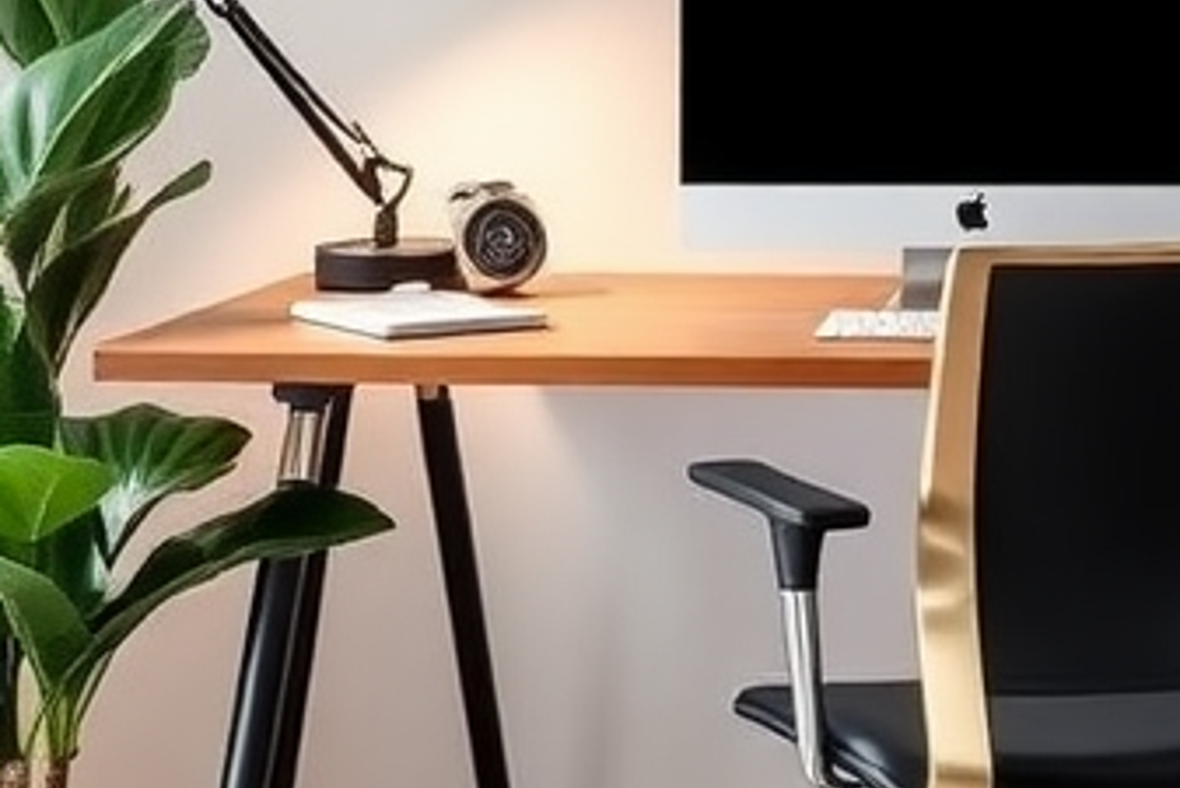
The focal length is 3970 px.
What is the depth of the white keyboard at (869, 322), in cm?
353.3
